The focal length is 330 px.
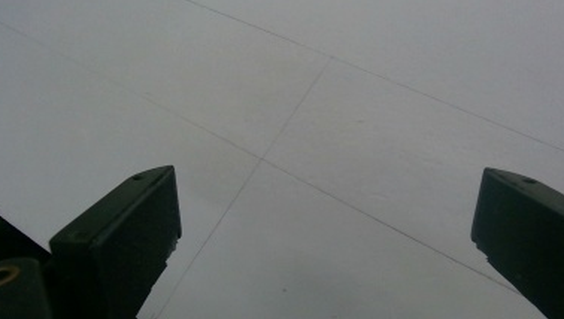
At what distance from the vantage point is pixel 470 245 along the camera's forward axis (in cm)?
17.2

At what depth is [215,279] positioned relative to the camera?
0.578 feet

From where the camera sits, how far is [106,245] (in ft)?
0.200

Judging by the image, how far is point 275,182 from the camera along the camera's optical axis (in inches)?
7.75

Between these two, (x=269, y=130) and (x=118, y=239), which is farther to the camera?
(x=269, y=130)

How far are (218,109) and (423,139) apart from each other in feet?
0.443

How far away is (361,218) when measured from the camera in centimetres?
18.3

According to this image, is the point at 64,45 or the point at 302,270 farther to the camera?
the point at 64,45

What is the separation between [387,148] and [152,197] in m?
0.156

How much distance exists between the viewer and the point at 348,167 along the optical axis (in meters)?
0.197

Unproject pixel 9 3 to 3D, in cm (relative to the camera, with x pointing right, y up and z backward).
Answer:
(-23.0, 13.2, -28.5)

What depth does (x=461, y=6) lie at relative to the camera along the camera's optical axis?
244mm

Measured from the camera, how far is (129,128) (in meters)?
0.222

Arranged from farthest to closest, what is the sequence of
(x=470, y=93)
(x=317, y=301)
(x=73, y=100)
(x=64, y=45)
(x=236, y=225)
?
(x=64, y=45) > (x=73, y=100) > (x=470, y=93) > (x=236, y=225) > (x=317, y=301)

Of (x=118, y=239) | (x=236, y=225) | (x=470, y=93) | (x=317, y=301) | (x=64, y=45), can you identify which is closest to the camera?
(x=118, y=239)

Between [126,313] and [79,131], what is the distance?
19.6 cm

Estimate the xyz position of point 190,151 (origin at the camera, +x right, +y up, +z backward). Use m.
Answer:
(-0.059, 0.005, -0.211)

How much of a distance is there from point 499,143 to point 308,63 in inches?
5.33

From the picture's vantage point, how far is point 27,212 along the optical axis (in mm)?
202

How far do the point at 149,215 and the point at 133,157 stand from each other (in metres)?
0.151

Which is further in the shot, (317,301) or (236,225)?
(236,225)

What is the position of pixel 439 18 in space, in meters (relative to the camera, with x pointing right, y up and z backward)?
(0.119, 0.107, -0.241)

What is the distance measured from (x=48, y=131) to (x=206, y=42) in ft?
0.413
